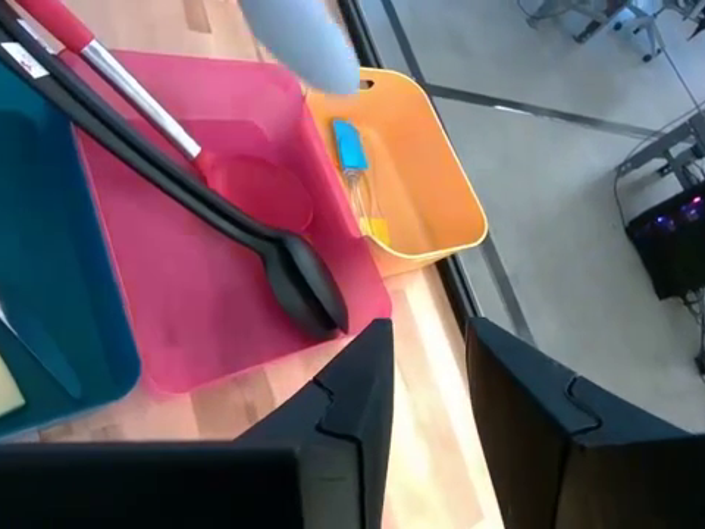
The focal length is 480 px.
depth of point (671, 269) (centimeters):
240
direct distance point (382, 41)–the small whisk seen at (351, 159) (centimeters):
193
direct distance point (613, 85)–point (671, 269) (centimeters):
167
